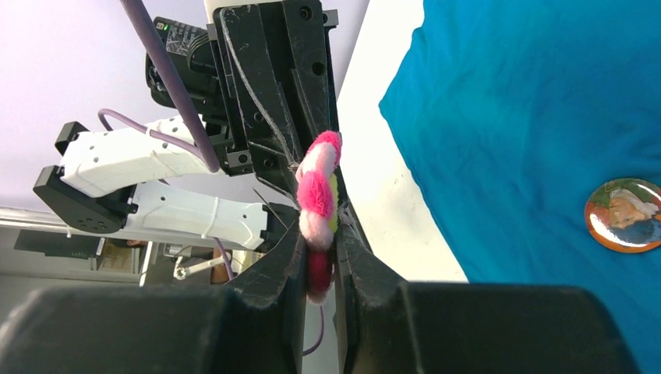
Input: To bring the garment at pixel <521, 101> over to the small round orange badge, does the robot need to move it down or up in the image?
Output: Down
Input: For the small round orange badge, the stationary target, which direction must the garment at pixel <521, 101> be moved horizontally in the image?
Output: Right
